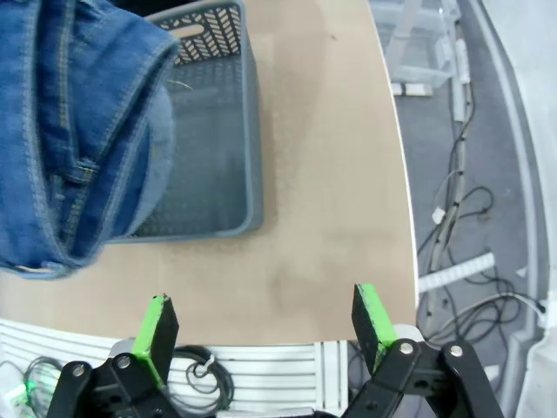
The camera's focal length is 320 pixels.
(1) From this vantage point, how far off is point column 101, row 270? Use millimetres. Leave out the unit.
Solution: 460
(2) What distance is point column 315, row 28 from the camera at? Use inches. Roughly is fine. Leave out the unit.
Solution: 18
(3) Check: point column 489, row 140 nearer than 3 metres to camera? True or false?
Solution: true
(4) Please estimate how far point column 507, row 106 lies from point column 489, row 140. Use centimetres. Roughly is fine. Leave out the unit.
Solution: 26
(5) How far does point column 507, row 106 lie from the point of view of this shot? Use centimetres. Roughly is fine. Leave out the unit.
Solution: 124
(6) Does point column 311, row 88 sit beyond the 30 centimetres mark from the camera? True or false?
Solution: true
